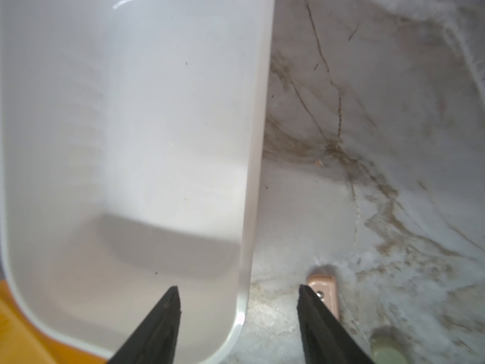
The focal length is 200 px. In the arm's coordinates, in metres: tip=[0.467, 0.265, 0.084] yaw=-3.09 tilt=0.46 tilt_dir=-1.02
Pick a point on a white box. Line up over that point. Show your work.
White box: at (126, 126)
Where the gripper would land: (244, 290)
Error right in the image: about -0.122 m
Error up in the image: about 0.089 m
Image right, in the arm's axes = (cos(yaw), sin(yaw)) = (cos(-3.09), sin(-3.09)) = (-0.999, -0.052)
Image up, in the arm's axes = (-sin(yaw), cos(yaw)) = (0.052, -0.999)
Move = error right * image right + error up * image up = -0.122 * (-0.999, -0.052) + 0.089 * (0.052, -0.999) = (0.127, -0.083) m
Goal = tip + move = (0.467, 0.265) + (0.127, -0.083) = (0.594, 0.182) m
Distance to move = sqrt(0.127^2 + (-0.083)^2) = 0.152 m
Lined up to begin with (within 0.02 m)? 0.152 >= 0.02, so no
